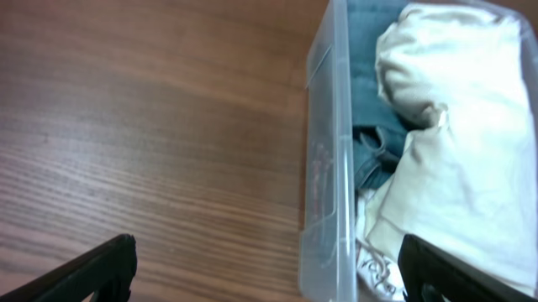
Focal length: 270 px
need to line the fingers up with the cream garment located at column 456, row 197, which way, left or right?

right

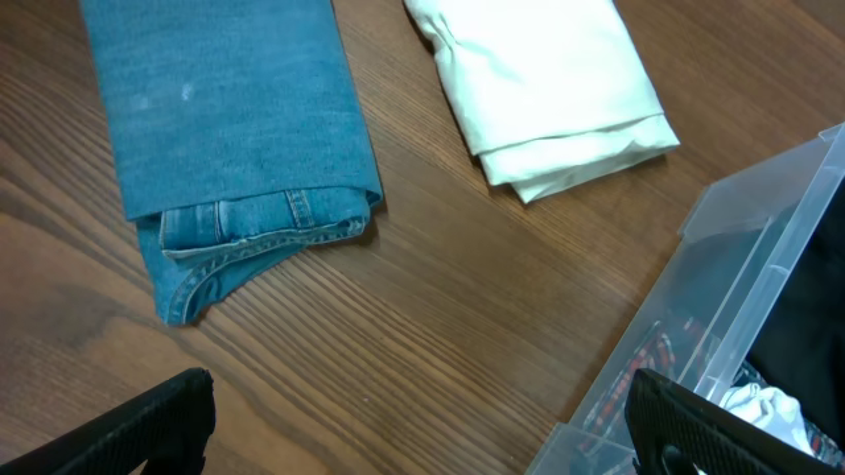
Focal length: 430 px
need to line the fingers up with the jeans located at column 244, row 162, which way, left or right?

left

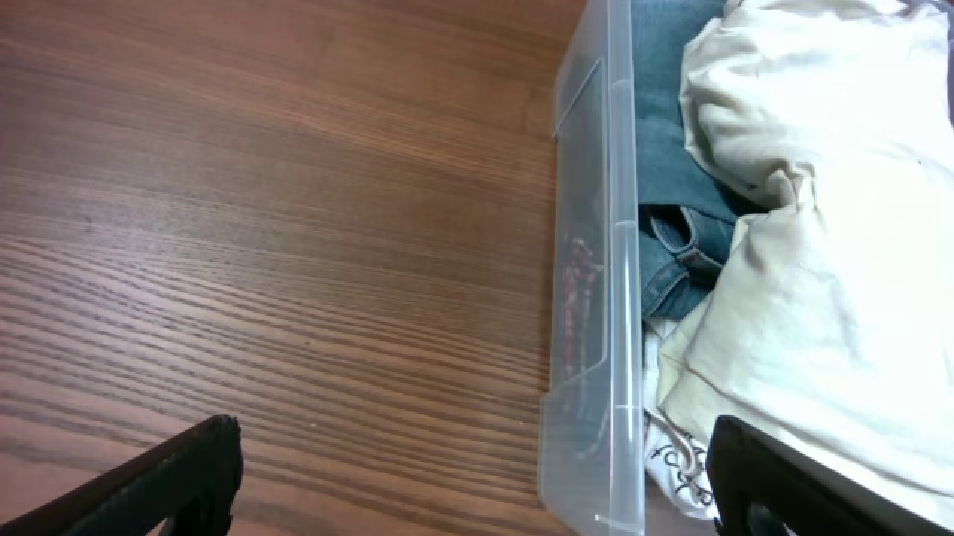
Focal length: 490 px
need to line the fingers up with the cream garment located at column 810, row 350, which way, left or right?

right

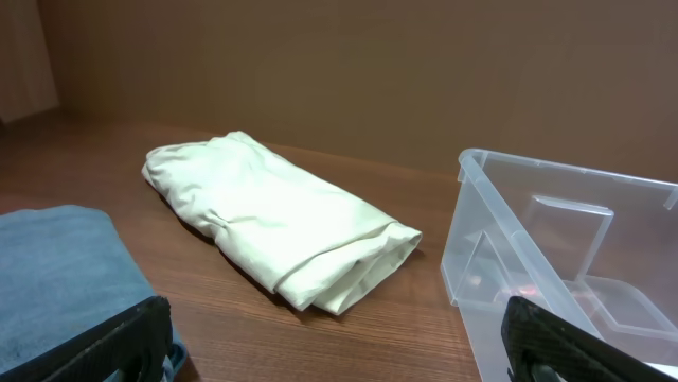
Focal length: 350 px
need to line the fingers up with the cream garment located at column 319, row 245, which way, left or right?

left

